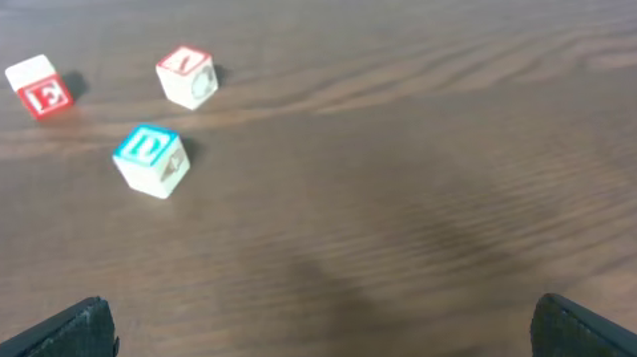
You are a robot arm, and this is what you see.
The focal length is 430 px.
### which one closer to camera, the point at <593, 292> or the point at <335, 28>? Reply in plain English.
the point at <593, 292>

